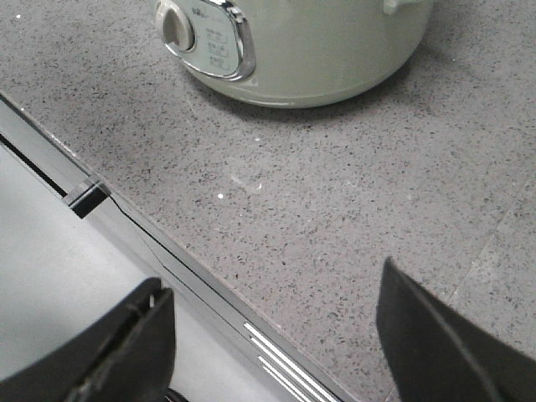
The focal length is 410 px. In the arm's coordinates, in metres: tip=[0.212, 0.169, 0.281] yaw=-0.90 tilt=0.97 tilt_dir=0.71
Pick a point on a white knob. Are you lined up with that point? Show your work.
White knob: at (172, 23)
Going straight down, the gripper lands at: (292, 400)
Error right in the image ≈ -0.073 m
Error up in the image ≈ 0.230 m
Image right, in the arm's axes = (cos(yaw), sin(yaw)) = (cos(-0.90), sin(-0.90)) = (0.622, -0.783)
Image up, in the arm's axes = (-sin(yaw), cos(yaw)) = (0.783, 0.622)
Move = error right × image right + error up × image up = -0.073 × (0.622, -0.783) + 0.230 × (0.783, 0.622) = (0.135, 0.200) m
Target = tip + move = (0.212, 0.169) + (0.135, 0.200) = (0.347, 0.369) m
Distance to move = √(0.135² + 0.200²) = 0.241 m
Lined up (within 0.02 m)? 0.241 ≥ 0.02, so no
